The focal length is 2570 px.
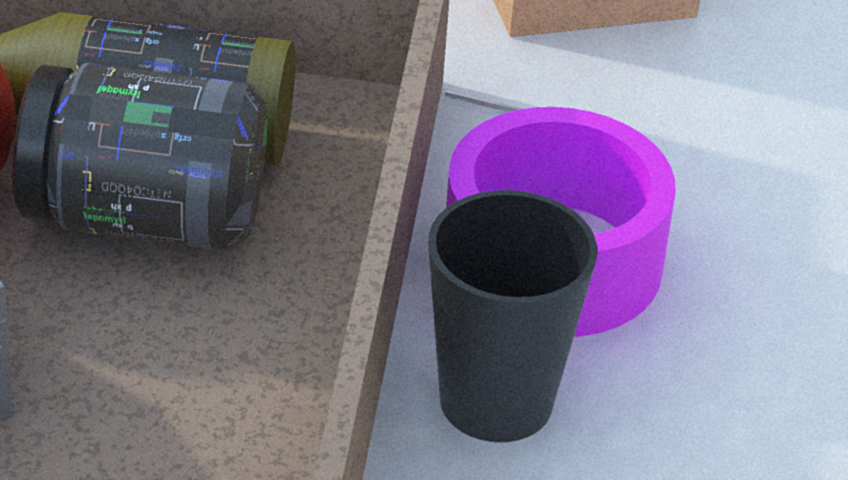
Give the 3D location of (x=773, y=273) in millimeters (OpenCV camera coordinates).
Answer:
(154, 15, 1130)

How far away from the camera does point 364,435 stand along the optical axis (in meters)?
1.002

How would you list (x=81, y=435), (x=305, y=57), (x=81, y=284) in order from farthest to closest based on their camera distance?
(x=305, y=57) → (x=81, y=284) → (x=81, y=435)

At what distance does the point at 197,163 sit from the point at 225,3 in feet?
0.505

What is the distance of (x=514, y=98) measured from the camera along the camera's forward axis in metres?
1.214

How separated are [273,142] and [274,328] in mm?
94

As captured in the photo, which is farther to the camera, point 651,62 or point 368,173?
point 651,62

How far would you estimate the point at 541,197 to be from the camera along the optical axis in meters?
1.026

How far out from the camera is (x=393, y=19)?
1.187 m

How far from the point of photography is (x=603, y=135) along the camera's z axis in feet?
3.684

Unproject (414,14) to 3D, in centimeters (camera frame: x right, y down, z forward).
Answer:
(-0.4, -10.4, 118.4)

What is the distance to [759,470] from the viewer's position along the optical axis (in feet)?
3.410

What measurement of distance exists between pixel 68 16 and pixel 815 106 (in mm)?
355

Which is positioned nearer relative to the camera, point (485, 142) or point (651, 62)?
point (485, 142)

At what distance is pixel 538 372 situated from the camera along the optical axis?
1014 mm

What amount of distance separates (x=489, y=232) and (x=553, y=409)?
0.081 meters

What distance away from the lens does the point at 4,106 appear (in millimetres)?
1098
